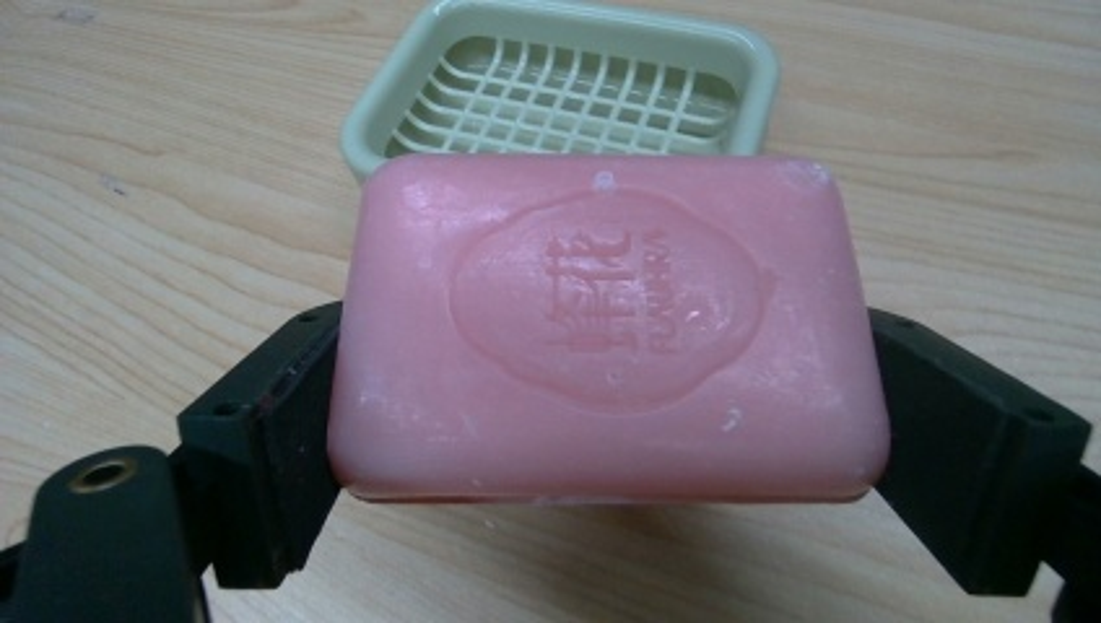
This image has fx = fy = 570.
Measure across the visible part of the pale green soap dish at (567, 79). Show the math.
Physical size ≈ 12.6 cm
Opposite edges: (363, 93), (778, 65)
Size in pixels = √((778 - 363)² + (93 - 65)²) = 416 px
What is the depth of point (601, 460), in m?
0.067
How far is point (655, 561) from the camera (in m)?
0.139
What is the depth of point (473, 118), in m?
0.199
